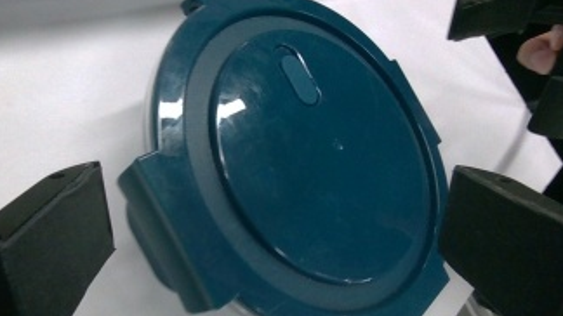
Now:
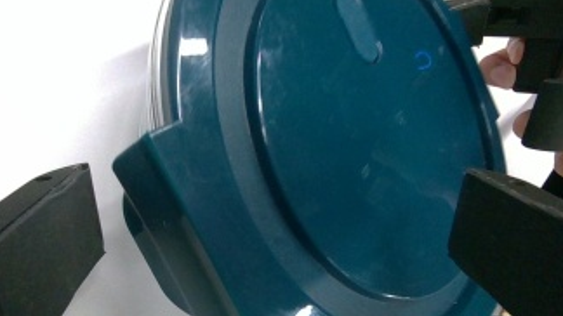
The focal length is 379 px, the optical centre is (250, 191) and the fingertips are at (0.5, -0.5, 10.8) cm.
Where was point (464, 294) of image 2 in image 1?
[404, 286]
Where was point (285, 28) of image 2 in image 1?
[239, 85]
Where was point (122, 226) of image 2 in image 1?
[128, 231]
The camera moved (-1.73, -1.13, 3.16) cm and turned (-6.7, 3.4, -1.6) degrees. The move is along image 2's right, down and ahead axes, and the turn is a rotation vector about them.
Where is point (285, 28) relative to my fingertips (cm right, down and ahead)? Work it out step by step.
Same point in image 1: (239, 85)
Lens distortion: small
Without the rotation = (239, 85) rotated by (6.7, -3.4, 1.6) degrees = (219, 34)
Parallax in x = 219 - 285 = -66 px
Pixels from centre = 219 - 250 = -31 px
Depth = (focal length * move right - pixels from centre * move ahead) / parallax = (379 * (-1.73) - (-31) * 3.16) / (-66) = (-655.67 - (-97.96)) / (-66) = -557.71 / (-66) = 8.5 cm
Right of the camera = (x - centre x) * depth / focal length = (285 - 250) * 8.5 / 379 = 0.8 cm
Down from the camera = (y - centre y) * depth / focal length = (28 - 191) * 8.5 / 379 = -3.7 cm
Offset = (right, down, depth) - fingertips = (0.8, -3.7, 8.5) - (0.5, -0.5, 10.8) = (0.3, -3.2, -2.3) cm
Between the fingers? no
